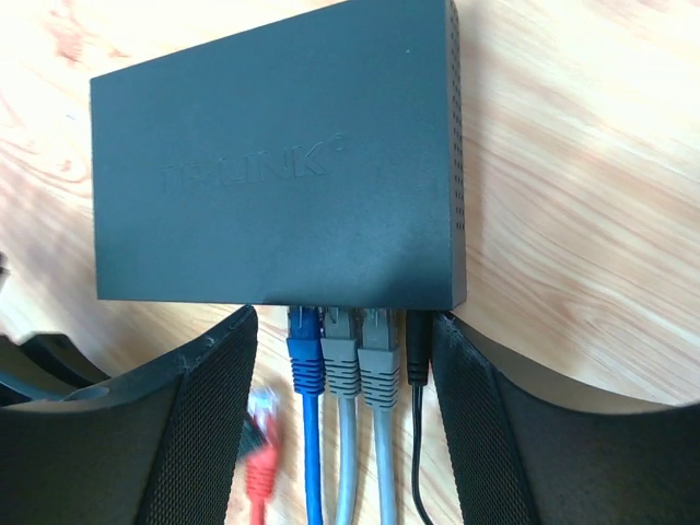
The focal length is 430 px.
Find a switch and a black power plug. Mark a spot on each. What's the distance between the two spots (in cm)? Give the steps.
Switch: at (272, 164), depth ≈ 14.4 cm
Black power plug: at (418, 350), depth ≈ 14.1 cm
Difference in the image plane ≈ 7.9 cm
Depth difference = 14.4 − 14.1 = 0.3 cm
Distance = √(difference in the image plane² + depth difference²) = √(7.9² + 0.3²) = 7.9 cm
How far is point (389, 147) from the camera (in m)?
0.126
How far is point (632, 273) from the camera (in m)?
0.125
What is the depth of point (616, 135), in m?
0.126
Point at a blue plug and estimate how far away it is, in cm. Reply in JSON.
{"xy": [305, 356], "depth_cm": 15.5}
